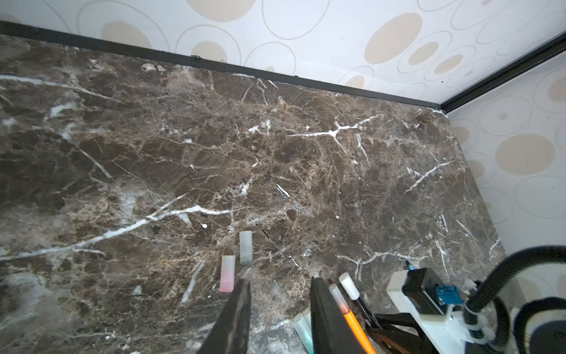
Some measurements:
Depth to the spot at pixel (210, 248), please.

23.6 cm

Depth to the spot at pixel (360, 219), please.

34.8 cm

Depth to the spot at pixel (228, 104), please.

30.3 cm

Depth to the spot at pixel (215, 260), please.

23.5 cm

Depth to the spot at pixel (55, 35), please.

23.8 cm

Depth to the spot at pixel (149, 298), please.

19.9 cm

